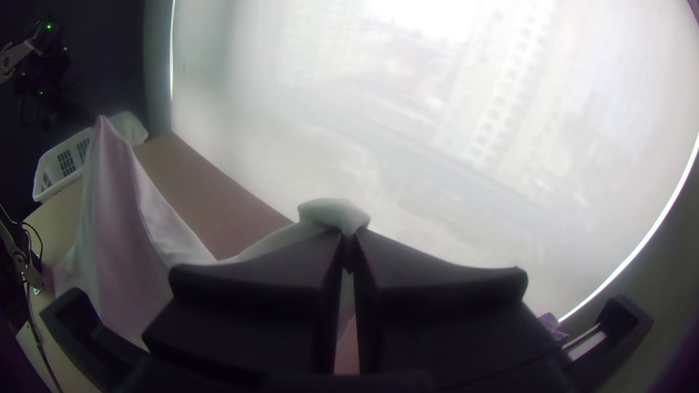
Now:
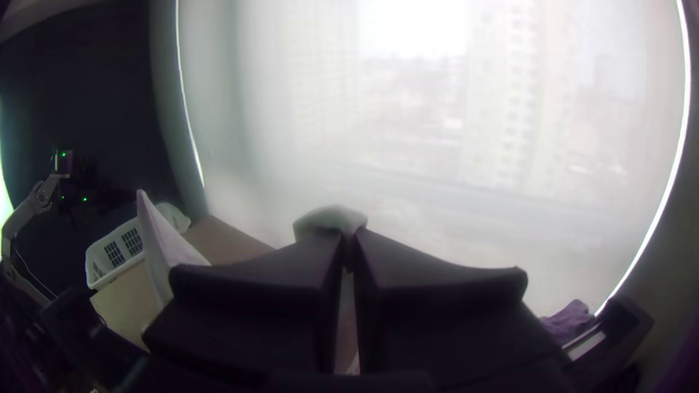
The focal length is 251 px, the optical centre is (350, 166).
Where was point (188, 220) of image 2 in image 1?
[145, 133]
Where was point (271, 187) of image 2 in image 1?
[241, 111]
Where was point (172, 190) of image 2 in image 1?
[138, 97]
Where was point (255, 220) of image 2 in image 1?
[215, 145]
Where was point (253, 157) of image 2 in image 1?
[229, 75]
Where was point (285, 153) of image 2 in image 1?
[265, 76]
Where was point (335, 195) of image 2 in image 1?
[307, 133]
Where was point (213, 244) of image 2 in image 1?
[165, 162]
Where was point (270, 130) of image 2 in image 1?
[255, 48]
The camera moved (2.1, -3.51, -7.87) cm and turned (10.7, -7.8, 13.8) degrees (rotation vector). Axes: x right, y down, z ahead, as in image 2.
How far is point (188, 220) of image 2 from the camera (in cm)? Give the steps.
In image 1: (145, 133)
Lens distortion: too large to triangulate
Depth by eye ≈ 82.6 cm
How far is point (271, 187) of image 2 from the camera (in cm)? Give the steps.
In image 1: (241, 111)
Lens distortion: too large to triangulate
Depth by eye ≈ 94.1 cm
